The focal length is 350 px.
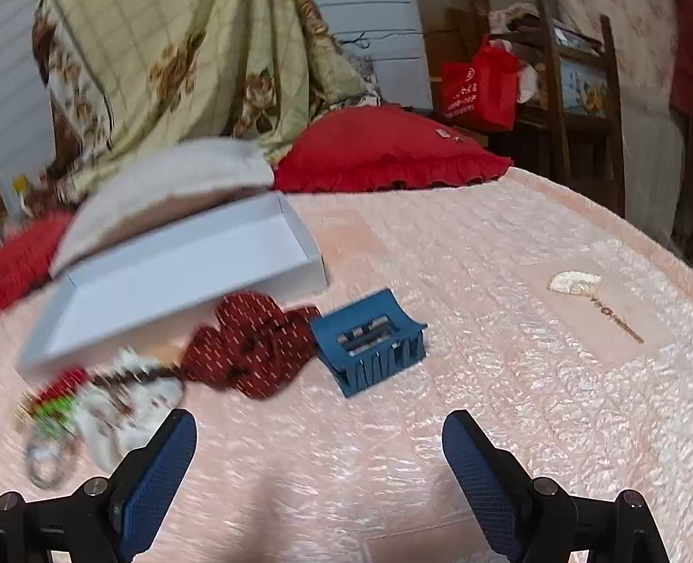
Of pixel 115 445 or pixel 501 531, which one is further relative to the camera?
pixel 115 445

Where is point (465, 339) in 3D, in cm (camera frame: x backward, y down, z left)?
(-24.0, 4.0, -8.7)

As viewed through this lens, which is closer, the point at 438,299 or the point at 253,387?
the point at 253,387

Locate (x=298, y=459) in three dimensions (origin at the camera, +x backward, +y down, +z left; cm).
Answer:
(-17.8, 10.1, 2.6)

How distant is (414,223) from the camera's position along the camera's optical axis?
404mm

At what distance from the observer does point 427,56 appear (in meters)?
1.118

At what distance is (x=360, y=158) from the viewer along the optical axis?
0.523 metres

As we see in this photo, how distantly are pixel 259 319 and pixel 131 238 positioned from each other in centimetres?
43.6

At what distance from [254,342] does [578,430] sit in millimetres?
219

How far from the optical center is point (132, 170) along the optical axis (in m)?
0.523

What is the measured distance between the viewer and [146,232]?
1.751 ft

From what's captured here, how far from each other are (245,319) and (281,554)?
16.2 centimetres

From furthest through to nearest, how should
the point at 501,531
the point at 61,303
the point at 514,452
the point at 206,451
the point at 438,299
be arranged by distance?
the point at 61,303 → the point at 438,299 → the point at 206,451 → the point at 514,452 → the point at 501,531

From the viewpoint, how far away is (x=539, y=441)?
0.535 ft

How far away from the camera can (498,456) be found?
78mm

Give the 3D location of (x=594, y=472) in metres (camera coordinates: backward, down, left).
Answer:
(-0.137, 0.100, -0.145)

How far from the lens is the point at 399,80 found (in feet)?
3.830

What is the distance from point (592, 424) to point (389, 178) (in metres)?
0.422

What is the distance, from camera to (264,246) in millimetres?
402

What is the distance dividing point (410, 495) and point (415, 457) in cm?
2.3

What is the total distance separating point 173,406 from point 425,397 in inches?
6.73

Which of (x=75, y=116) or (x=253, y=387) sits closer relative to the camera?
(x=253, y=387)

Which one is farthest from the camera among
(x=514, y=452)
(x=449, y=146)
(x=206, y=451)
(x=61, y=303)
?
(x=449, y=146)
